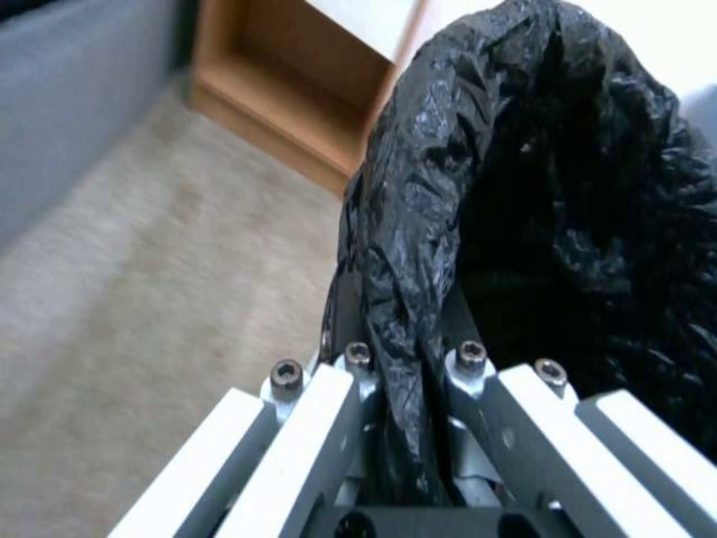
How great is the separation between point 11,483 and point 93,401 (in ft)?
0.274

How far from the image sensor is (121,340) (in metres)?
0.470

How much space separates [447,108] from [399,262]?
48mm

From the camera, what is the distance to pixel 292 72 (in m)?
1.012

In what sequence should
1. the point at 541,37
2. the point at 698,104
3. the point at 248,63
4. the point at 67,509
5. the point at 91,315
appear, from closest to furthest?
the point at 541,37
the point at 67,509
the point at 91,315
the point at 248,63
the point at 698,104

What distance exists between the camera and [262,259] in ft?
2.179

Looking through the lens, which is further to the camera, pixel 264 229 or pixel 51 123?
pixel 264 229

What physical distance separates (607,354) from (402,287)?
18.3cm

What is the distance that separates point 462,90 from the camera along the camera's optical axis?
0.129 metres

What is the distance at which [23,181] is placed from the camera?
0.454 meters

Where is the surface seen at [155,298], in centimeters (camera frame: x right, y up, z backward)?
(-29.5, -3.5, -52.4)

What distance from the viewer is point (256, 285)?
0.625 metres

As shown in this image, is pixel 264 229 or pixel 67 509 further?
pixel 264 229

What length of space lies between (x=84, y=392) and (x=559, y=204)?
49.9 centimetres

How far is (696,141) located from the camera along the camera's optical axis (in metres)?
0.173

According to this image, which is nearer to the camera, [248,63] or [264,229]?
[264,229]

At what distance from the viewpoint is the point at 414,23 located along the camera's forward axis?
699mm

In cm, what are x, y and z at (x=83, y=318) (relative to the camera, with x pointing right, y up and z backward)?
(-35.3, -5.1, -46.1)

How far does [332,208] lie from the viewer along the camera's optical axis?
2.819 feet

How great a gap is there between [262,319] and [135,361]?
0.185 m

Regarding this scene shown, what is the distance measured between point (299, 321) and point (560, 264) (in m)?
0.476

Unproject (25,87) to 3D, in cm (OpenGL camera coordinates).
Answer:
(-38.5, 15.3, -41.6)

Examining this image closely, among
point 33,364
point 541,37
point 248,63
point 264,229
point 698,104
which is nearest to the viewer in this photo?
point 541,37
